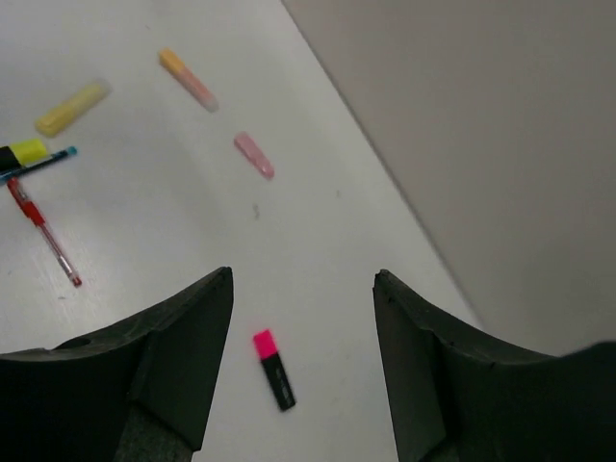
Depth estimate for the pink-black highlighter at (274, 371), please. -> 49.4 cm.
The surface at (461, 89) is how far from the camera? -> 59.5 cm.
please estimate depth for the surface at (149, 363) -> 7.7 cm.
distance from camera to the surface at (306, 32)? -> 79.5 cm.
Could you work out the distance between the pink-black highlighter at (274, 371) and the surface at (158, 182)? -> 30.4 cm.
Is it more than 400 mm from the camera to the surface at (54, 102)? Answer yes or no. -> Yes.
